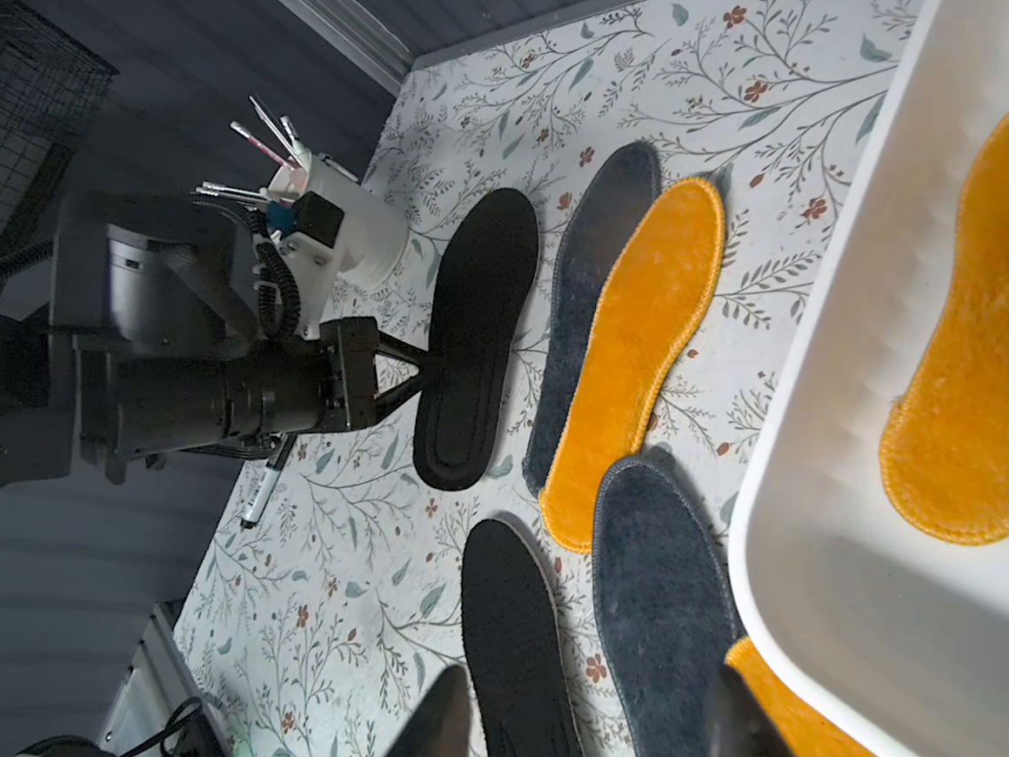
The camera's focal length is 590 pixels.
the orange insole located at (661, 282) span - 0.233 metres
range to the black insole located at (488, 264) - 0.508 metres
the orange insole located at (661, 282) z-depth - 0.384 metres
